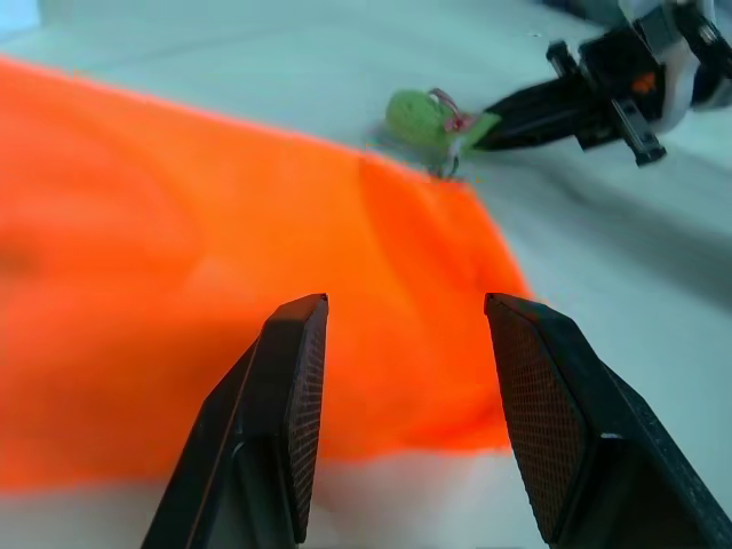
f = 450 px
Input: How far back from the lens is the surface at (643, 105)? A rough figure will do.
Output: 25 centimetres
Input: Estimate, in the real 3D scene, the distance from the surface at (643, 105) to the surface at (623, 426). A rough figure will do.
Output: 25 centimetres
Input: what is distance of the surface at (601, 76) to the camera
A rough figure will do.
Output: 24 centimetres
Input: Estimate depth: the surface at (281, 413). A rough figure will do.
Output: 6 centimetres
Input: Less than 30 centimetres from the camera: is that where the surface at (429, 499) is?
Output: Yes
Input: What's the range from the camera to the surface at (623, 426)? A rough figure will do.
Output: 6 centimetres
